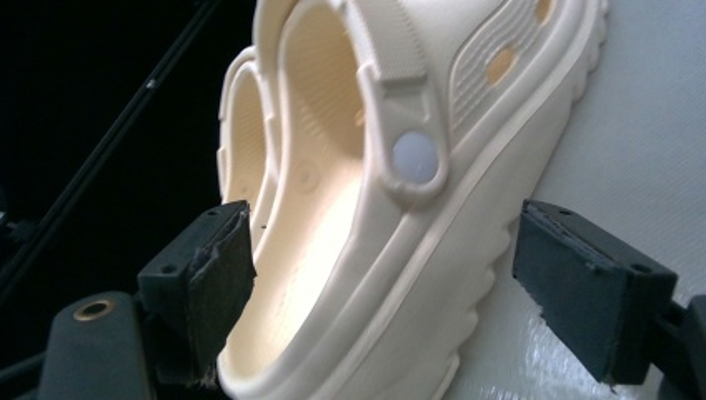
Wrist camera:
Check whether the distance from the camera to point (363,230) exceeds 2.2in. Answer yes or no. -> yes
Camera distance of point (95,162) (inches)? Reply in plain English. -> The camera is 40.2in from point (95,162).
Work out how far point (114,189) is from the camera's viewpoint. [inches] Reply in plain English. -> Around 41.3in.
